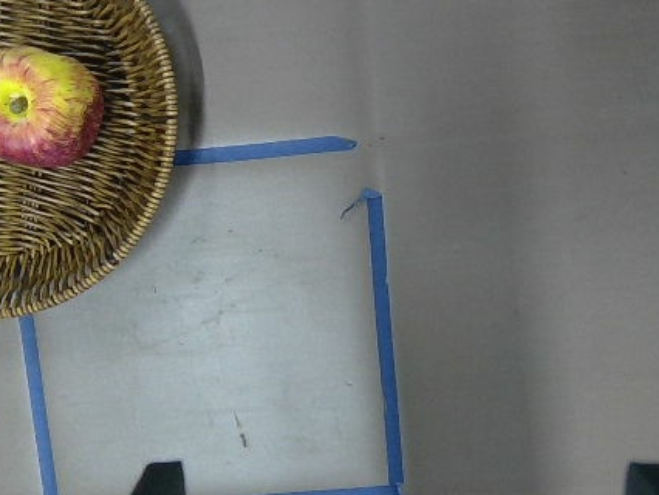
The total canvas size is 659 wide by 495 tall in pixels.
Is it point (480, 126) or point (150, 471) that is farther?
point (480, 126)

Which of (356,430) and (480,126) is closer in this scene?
(480,126)

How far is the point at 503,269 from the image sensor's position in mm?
464

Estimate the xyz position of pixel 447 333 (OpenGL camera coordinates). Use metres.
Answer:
(0.077, -0.056, -0.471)

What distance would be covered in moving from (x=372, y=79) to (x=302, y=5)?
62 millimetres

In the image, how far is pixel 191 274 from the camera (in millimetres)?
472

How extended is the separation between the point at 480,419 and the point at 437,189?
156 mm

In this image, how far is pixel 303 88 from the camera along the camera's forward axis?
45.3cm

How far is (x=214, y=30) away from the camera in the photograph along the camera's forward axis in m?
0.449

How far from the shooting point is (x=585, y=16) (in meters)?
0.439

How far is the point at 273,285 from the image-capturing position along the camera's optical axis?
1.547 ft

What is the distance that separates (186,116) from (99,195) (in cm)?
7.4

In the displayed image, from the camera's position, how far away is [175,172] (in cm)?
46.3

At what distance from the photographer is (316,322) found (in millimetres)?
474

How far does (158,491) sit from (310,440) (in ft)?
1.203

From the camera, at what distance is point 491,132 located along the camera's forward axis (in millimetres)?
452

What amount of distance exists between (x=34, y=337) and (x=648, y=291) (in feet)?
1.323

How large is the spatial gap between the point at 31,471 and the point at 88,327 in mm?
110

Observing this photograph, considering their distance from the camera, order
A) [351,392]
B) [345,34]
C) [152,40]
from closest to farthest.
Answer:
[152,40] < [345,34] < [351,392]

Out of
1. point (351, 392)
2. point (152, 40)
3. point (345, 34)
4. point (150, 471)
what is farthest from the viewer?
point (351, 392)

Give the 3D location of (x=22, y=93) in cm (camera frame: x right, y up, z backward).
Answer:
(-16.6, 8.3, -39.4)

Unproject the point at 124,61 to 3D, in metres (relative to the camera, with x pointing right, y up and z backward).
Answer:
(-0.125, 0.114, -0.444)
